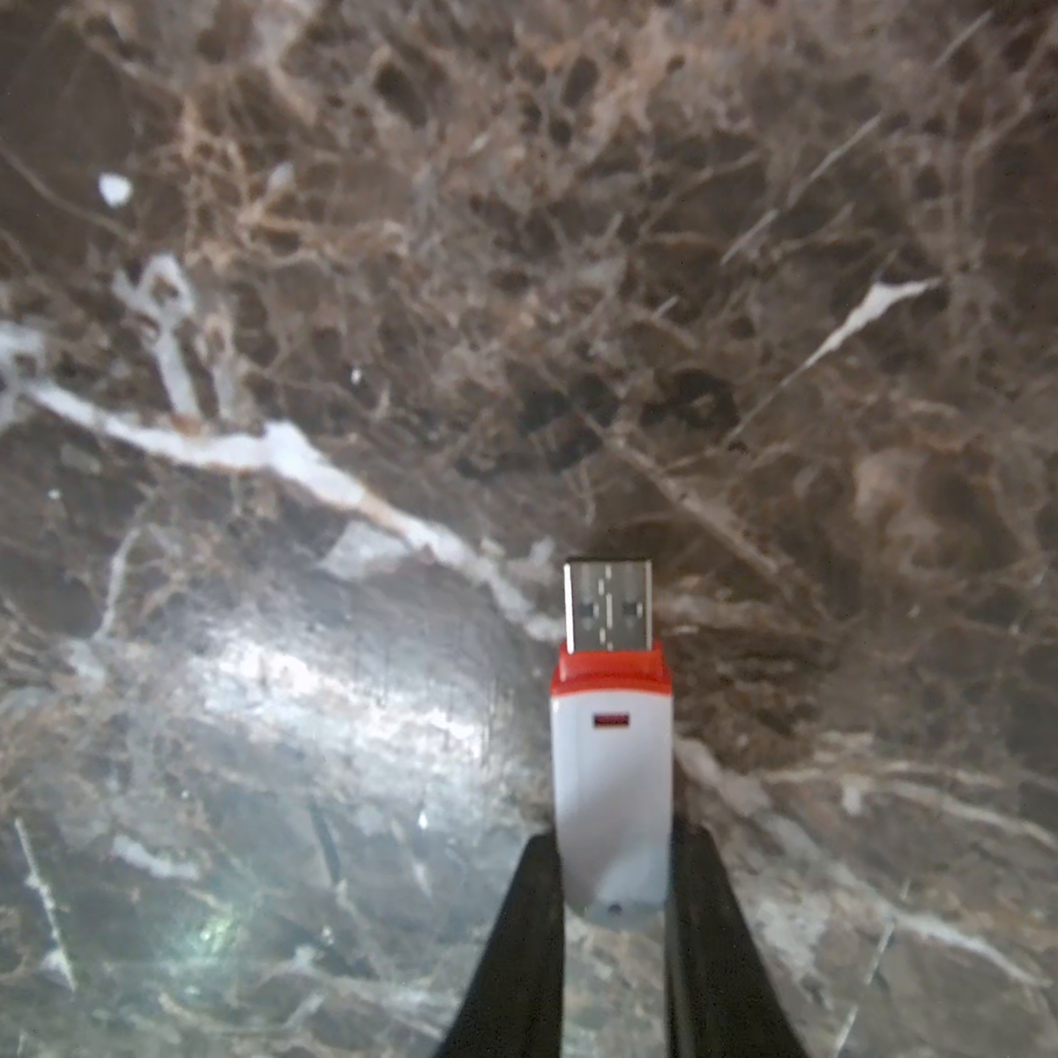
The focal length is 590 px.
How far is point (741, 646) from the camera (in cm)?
8.9
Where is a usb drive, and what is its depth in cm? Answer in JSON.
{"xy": [612, 689], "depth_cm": 8.2}
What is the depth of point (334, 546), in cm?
8.9
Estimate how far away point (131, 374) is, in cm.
8.5
